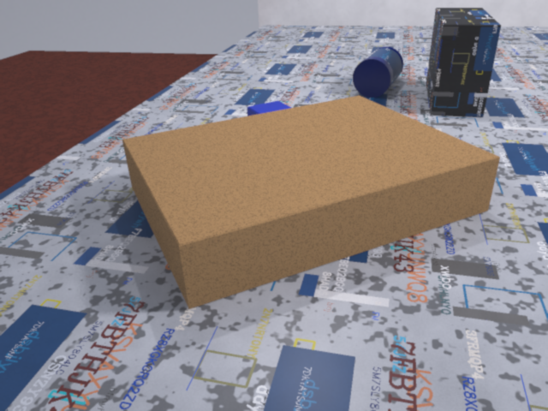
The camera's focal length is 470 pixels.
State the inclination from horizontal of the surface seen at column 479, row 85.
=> approximately 90 deg
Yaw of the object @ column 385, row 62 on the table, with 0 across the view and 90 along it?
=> approximately 65 deg
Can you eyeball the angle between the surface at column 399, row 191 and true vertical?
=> approximately 0 deg
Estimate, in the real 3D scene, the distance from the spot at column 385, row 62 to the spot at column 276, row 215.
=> approximately 41.5cm
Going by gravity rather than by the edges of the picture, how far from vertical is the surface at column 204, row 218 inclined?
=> approximately 90 deg
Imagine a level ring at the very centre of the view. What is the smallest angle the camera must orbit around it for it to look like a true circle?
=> approximately 60 deg
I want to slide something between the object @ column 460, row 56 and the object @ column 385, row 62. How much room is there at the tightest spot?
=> approximately 3.5cm
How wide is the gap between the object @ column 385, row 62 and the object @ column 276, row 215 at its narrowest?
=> approximately 14.9cm
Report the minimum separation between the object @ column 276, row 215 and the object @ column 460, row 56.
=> approximately 12.0cm
